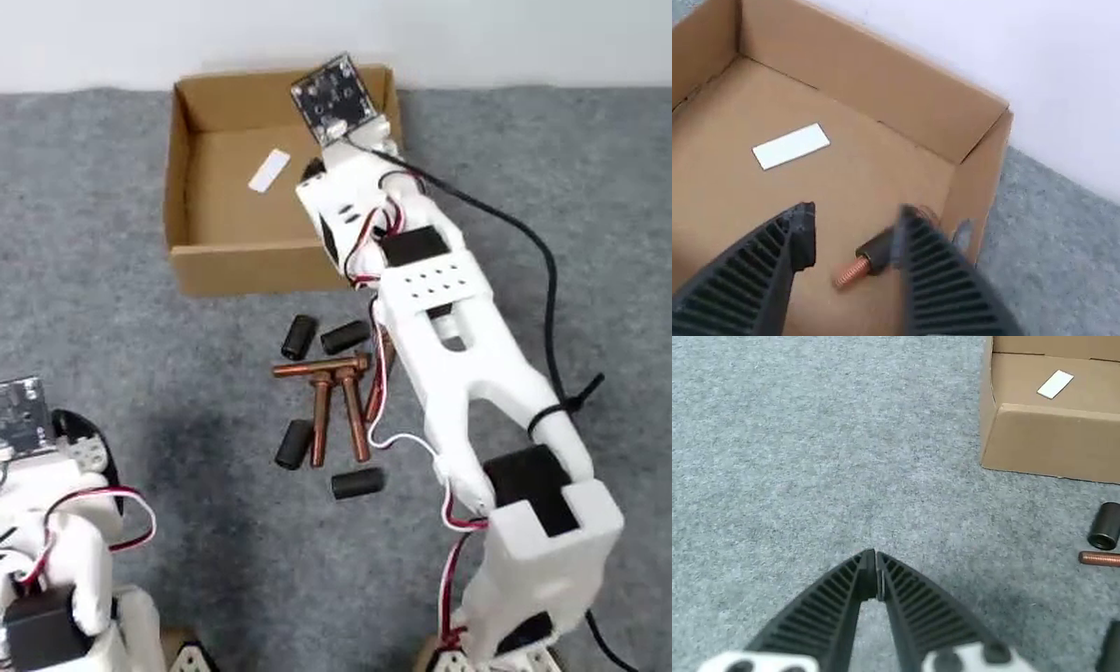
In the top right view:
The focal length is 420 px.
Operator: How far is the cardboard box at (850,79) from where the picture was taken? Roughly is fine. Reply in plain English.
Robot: The cardboard box at (850,79) has a depth from the camera of 287 mm.
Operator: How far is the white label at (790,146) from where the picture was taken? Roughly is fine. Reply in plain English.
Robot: The white label at (790,146) has a depth from the camera of 276 mm.
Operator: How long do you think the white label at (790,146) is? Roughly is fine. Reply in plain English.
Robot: The longest visible dimension of the white label at (790,146) is 50 mm.
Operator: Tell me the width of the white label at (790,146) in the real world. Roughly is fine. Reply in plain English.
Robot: The white label at (790,146) is approximately 18 mm in width.
